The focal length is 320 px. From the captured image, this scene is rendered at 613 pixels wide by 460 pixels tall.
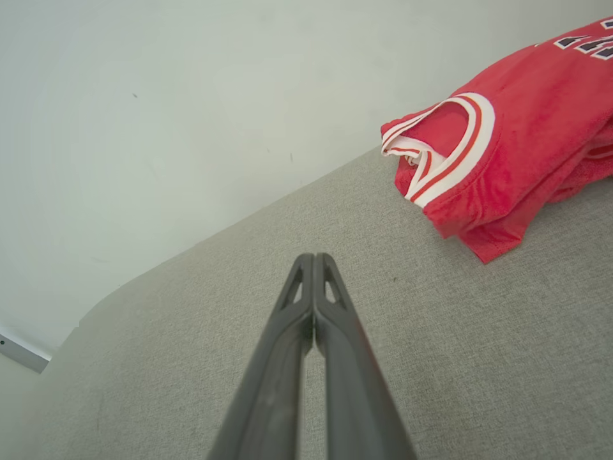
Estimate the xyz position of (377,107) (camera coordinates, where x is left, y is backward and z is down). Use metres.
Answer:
(-0.130, -0.569, -0.224)

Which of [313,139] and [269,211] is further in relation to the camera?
[313,139]

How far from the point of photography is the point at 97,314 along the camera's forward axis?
1.828ft

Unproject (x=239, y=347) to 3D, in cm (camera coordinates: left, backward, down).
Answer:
(5.6, -26.8, 9.9)

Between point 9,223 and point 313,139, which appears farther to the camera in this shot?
point 9,223

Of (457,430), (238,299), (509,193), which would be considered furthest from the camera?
(238,299)

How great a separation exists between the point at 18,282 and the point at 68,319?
6.60 inches

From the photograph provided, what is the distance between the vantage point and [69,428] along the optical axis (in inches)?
13.04

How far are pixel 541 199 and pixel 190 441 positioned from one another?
0.287 metres

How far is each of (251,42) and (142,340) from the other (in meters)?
0.474

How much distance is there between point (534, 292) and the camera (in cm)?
17.1

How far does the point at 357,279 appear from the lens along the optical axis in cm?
24.8

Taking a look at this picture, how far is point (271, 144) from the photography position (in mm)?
619

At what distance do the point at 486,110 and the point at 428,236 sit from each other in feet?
0.318

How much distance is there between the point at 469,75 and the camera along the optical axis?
52.7 cm

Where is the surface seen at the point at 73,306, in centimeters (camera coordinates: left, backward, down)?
(66.9, -92.2, 22.1)

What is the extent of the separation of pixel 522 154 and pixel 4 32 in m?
0.777

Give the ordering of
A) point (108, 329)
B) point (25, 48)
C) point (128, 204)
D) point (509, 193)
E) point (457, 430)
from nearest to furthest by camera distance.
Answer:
point (457, 430) < point (509, 193) < point (108, 329) < point (25, 48) < point (128, 204)

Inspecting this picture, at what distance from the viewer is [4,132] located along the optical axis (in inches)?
24.76

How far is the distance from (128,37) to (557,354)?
68.6cm

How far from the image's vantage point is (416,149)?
26.0 cm

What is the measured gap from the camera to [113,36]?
52.7 centimetres

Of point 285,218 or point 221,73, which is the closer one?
point 285,218
